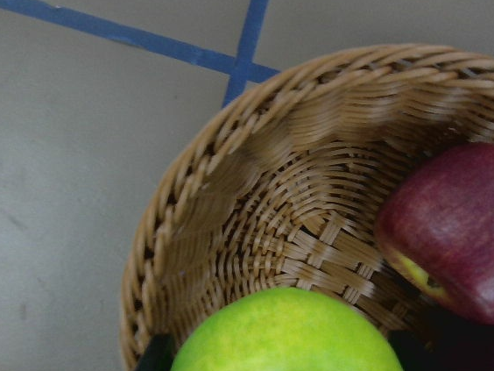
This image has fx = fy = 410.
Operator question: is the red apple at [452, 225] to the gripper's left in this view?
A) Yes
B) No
B
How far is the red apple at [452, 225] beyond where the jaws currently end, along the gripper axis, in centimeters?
1.6 centimeters.
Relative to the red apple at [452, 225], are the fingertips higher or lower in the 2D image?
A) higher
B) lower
B
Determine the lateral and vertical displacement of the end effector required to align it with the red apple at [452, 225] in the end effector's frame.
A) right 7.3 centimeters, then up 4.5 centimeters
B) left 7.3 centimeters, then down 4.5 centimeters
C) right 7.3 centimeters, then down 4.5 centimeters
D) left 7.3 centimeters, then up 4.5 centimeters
A
